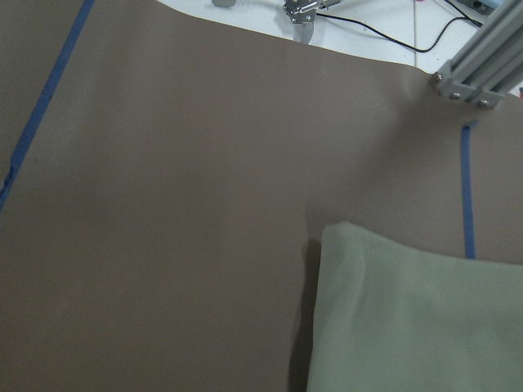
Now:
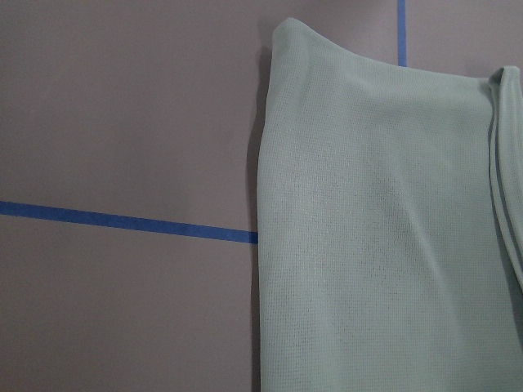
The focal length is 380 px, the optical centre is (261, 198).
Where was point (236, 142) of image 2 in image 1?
[280, 374]
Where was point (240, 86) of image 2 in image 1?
[286, 297]
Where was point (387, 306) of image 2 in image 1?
out of view
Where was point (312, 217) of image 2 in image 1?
out of view
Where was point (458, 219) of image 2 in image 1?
out of view
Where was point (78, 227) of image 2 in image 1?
out of view
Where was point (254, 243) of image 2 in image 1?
out of view
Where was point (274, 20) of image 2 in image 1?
[324, 212]
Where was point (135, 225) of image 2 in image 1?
out of view
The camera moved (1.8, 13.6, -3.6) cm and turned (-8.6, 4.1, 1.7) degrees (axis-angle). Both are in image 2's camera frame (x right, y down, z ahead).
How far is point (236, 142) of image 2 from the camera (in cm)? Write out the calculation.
In image 1: (280, 374)
Lens distortion: small
Corrected for the turn = (280, 374) rotated by (8.6, -4.1, -1.7) degrees = (257, 308)
Parallax in y = 308 - 142 = 166 px
Pixels from centre = 308 - 198 = 110 px
Depth = (focal length * move down - pixels from centre * move ahead) / parallax = (380 * 13.6 - 110 * (-3.6)) / 166 = (5168 - (-396)) / 166 = 5564 / 166 = 33.5 cm
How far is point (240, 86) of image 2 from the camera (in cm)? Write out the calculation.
In image 1: (286, 297)
Lens distortion: small
Corrected for the turn = (286, 297) rotated by (8.6, -4.1, -1.7) degrees = (260, 237)
Parallax in y = 237 - 86 = 151 px
Pixels from centre = 237 - 198 = 39 px
Depth = (focal length * move down - pixels from centre * move ahead) / parallax = (380 * 13.6 - 39 * (-3.6)) / 151 = (5168 - (-140.4)) / 151 = 5308.4 / 151 = 35.2 cm
